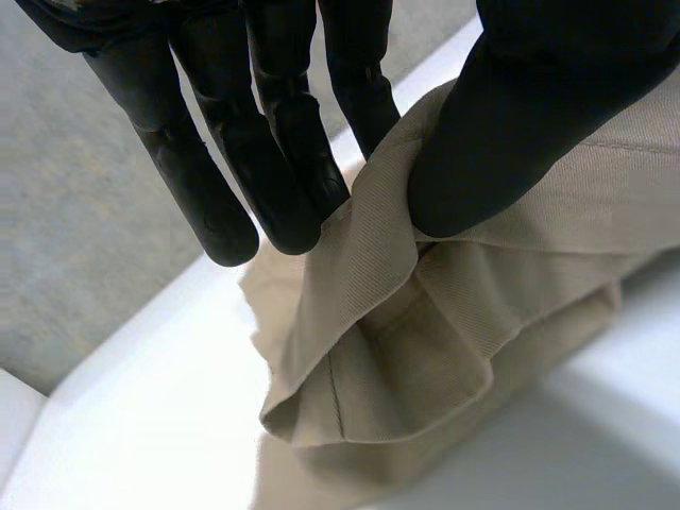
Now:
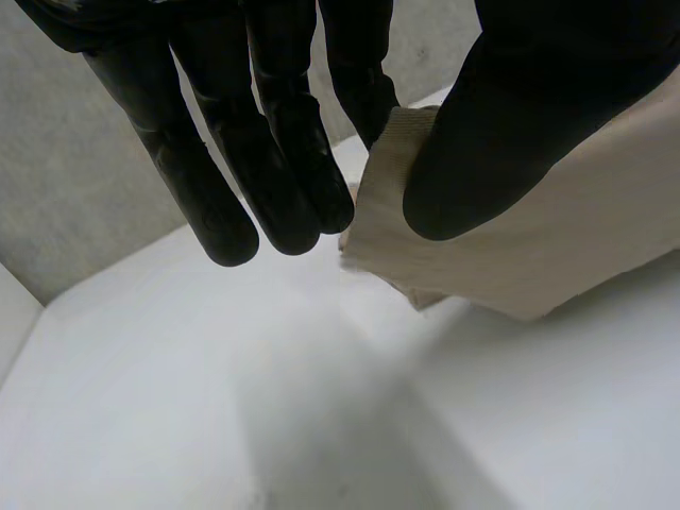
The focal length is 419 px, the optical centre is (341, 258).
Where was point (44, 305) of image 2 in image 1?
[46, 395]
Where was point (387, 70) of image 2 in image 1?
hidden
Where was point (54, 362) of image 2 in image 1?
[46, 466]
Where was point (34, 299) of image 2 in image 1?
[35, 391]
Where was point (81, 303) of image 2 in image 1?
[80, 386]
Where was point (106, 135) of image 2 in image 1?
[71, 202]
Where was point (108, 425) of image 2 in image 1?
out of view
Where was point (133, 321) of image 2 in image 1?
[123, 399]
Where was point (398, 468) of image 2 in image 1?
out of view
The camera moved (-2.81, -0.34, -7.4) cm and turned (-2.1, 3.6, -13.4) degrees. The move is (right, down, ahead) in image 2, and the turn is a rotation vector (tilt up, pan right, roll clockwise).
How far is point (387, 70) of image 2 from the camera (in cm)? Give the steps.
In image 1: hidden, so can't triangulate
Estimated depth ~ 75.0 cm
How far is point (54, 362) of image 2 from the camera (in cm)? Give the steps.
In image 1: (46, 466)
Lens distortion: small
Without the rotation = (46, 466) rotated by (2.1, -3.6, 13.4) degrees = (-31, 378)
Disparity in x = -31 - 54 = -85 px
Pixels from centre = -31 - 341 = -372 px
Depth = (focal length * move right - pixels from centre * move ahead) / disparity = (419 * (-2.81) - (-372) * (-7.4)) / (-85) = (-1177.39 - 2752.8) / (-85) = -3930.19 / (-85) = 46.2 cm
